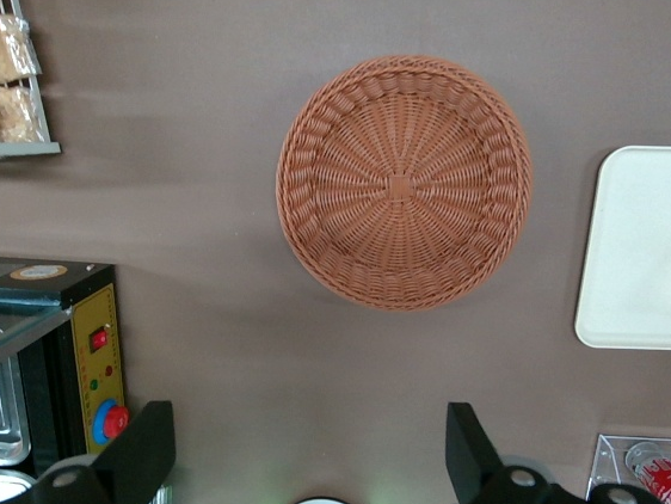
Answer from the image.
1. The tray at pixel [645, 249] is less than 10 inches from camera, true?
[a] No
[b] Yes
a
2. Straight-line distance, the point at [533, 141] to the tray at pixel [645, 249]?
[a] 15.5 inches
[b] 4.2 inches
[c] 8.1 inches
c
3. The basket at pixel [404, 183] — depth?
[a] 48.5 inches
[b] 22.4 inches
b
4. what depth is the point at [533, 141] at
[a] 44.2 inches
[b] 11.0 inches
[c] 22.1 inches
c
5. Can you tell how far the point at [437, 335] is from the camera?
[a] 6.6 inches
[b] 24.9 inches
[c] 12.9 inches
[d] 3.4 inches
b
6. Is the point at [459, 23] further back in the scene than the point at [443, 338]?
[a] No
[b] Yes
a
